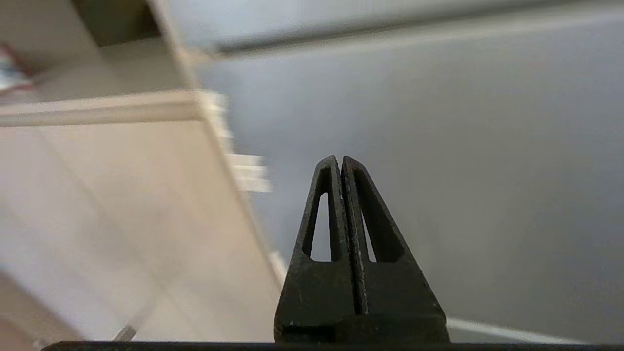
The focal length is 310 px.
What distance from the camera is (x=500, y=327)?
462 mm

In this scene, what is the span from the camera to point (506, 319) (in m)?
0.442

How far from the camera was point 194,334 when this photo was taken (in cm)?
110.0

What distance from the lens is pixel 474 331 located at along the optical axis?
0.464 metres
